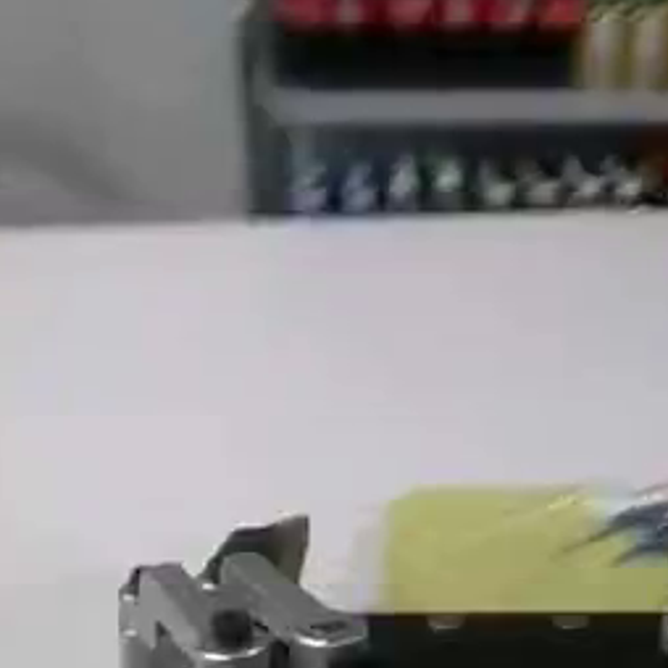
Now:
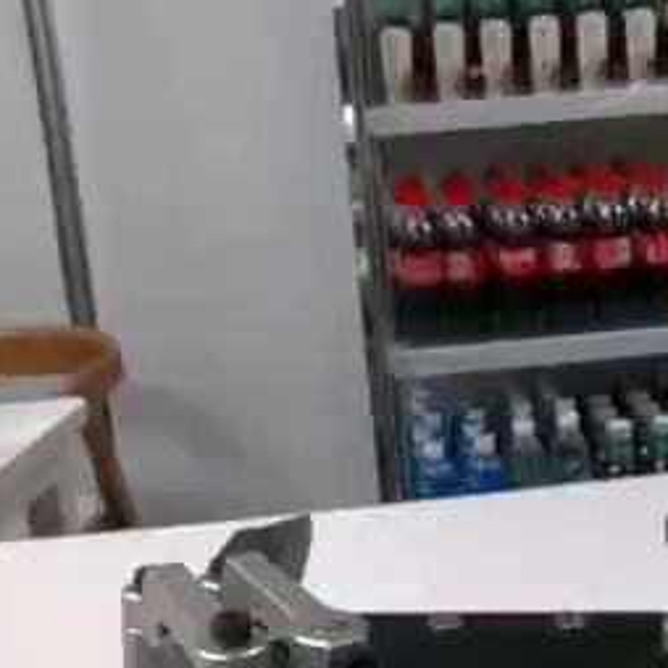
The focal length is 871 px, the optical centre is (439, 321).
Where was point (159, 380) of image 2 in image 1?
[30, 110]
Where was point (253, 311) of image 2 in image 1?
[134, 44]
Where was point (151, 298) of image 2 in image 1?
[19, 18]
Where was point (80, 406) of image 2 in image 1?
out of view
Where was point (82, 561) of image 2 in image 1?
out of view
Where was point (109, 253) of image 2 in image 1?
out of view
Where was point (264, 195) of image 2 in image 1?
out of view
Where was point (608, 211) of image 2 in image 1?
out of view
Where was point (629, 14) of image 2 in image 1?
out of view
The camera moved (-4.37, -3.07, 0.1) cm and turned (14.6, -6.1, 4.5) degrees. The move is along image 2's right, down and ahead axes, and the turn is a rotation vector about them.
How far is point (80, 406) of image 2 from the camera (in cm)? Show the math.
Same point in image 1: out of view, so can't triangulate
Estimated depth ≈ 91.1 cm
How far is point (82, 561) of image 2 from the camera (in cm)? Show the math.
Same point in image 1: out of view, so can't triangulate
Estimated depth ≈ 53.9 cm
